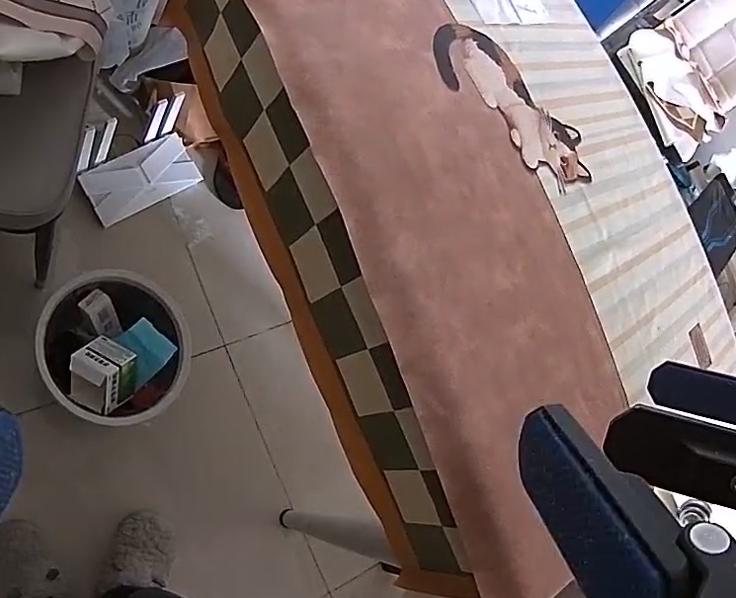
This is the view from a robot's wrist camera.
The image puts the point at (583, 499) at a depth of 96 millimetres.
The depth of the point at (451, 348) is 604 millimetres.
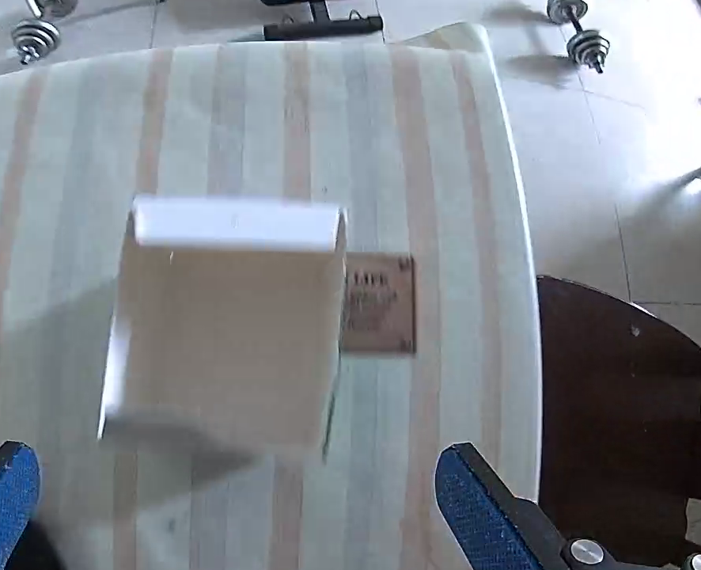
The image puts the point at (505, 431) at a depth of 232 millimetres.
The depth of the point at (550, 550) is 73 millimetres.
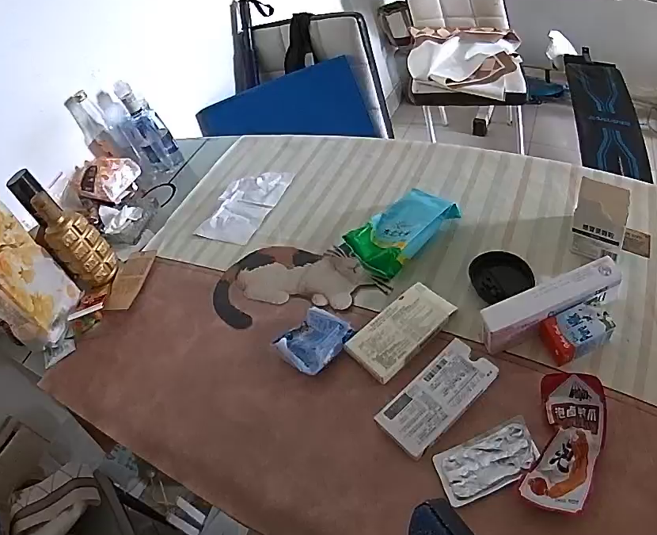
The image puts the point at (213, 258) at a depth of 799 millimetres.
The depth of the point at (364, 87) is 1294 millimetres.
